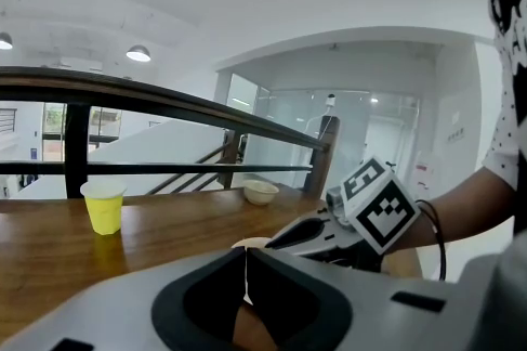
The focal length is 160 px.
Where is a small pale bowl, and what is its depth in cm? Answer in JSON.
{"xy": [260, 194], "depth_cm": 48.0}
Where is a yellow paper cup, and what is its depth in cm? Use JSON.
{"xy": [104, 194], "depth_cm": 20.4}
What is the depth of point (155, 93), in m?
0.392
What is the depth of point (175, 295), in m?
0.047
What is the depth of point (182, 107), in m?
0.463
